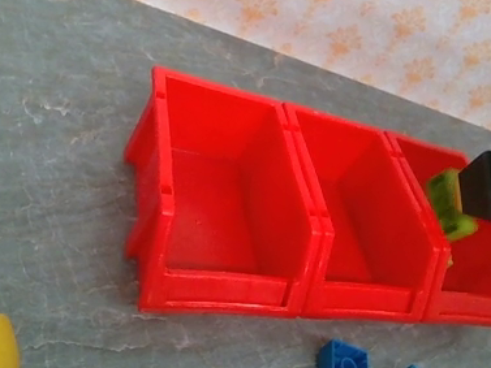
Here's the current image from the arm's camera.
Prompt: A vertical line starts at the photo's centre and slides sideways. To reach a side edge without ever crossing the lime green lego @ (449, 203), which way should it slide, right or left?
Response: Left

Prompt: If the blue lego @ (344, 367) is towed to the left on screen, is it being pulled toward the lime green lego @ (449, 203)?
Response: No

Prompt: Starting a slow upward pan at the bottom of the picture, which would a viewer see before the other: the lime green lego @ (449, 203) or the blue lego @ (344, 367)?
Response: The blue lego

